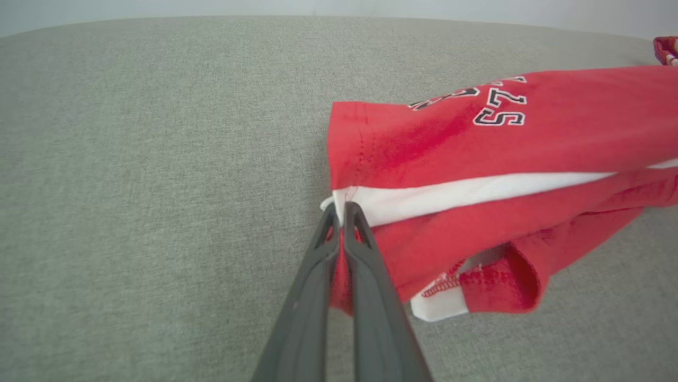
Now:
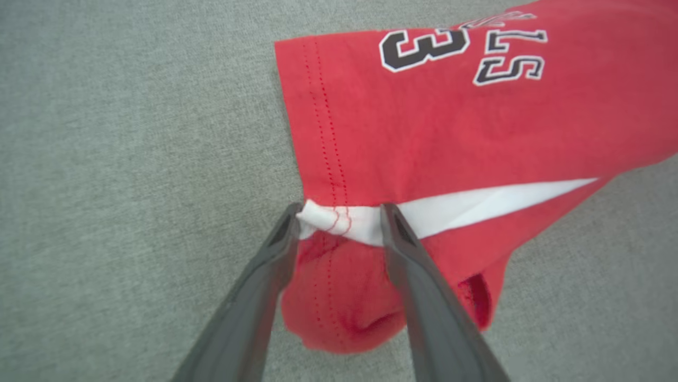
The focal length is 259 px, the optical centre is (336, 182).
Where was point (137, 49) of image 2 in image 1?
[249, 100]
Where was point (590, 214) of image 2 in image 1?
[618, 258]
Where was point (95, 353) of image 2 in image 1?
[184, 319]
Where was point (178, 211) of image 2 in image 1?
[270, 212]
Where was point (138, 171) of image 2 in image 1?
[243, 180]
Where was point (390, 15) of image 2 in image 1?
[433, 93]
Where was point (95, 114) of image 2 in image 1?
[214, 138]
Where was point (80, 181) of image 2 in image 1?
[197, 182]
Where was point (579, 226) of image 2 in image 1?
[608, 267]
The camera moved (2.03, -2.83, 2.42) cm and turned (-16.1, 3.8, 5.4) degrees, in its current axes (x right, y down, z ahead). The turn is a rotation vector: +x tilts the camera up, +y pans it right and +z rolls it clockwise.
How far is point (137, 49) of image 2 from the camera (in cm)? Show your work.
Match in image 1: (249, 100)
Lens distortion: small
Corrected for the turn = (249, 100) rotated by (16.1, -3.8, -5.4) degrees = (203, 17)
Parallax in x = 203 - 137 = 66 px
Pixels from centre = 203 - 336 = -133 px
Depth = (focal length · move right - pixels from centre · move ahead) / parallax = (259 · 2.03 - (-133) · 2.42) / 66 = (525.77 - (-321.86)) / 66 = 847.63 / 66 = 12.8 cm
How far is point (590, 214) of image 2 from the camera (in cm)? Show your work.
Match in image 1: (618, 258)
Lens distortion: too large to triangulate
Depth ≈ 12.4 cm
